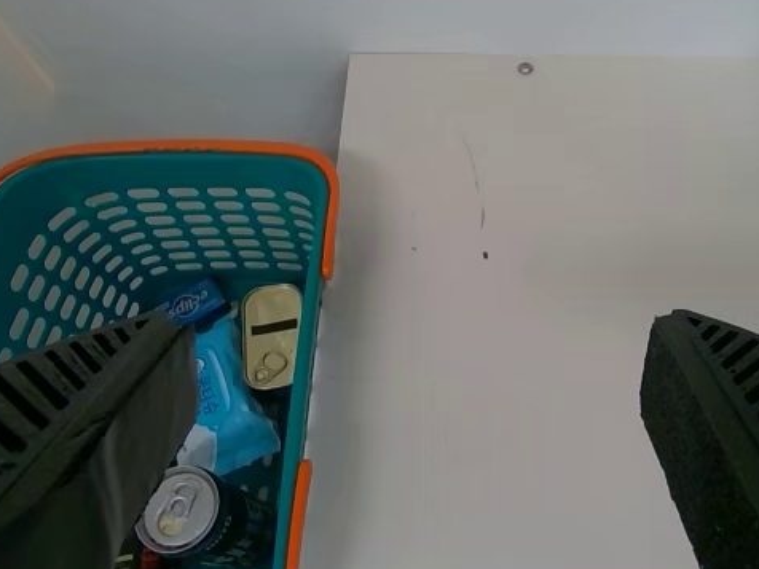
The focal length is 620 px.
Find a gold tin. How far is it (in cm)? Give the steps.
Pixel: (273, 337)
Opposite edges: (270, 286), (270, 389)
Apparent size = 389 - 286 = 103 px
True size ≈ 9.7 cm
Distance = focal length · true size / apparent size = 620 · 9.7 / 103 = 58.4 cm
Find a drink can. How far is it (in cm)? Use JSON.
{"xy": [180, 510], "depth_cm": 39.7}
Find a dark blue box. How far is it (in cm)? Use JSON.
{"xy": [196, 302], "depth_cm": 60.6}
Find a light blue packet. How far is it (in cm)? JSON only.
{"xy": [227, 408], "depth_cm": 52.4}
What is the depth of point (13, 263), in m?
0.467
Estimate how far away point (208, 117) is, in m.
0.673
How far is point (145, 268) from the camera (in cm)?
60.5
